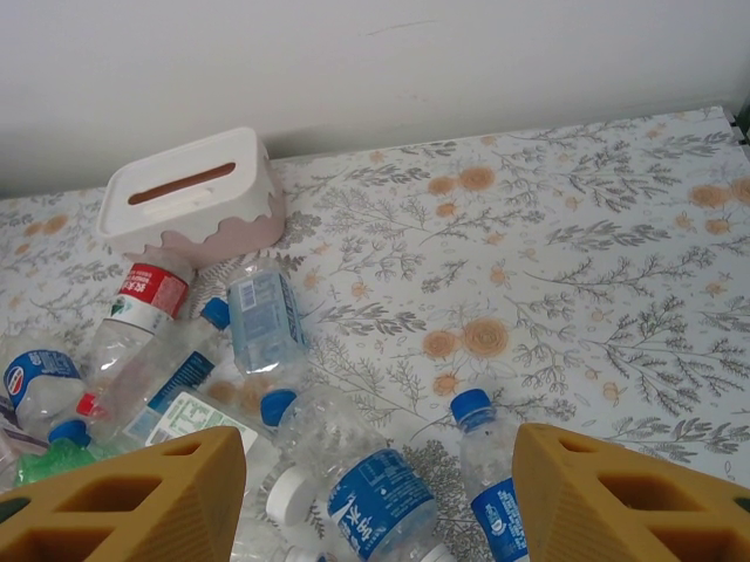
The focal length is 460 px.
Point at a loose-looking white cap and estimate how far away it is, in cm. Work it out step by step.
Pixel: (293, 494)
Edges: (275, 521), (306, 476)
Span in the image = sqrt((306 - 275)^2 + (521 - 476)^2) = 55 px
Actual span: about 3.7 cm
Distance = focal length * actual span / span in the image = 460 * 3.7 / 55 = 30.9 cm
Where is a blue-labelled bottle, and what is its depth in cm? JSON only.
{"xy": [488, 438], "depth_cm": 31.6}
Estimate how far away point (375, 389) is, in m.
0.407
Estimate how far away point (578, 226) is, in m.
0.453
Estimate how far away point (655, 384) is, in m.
0.353
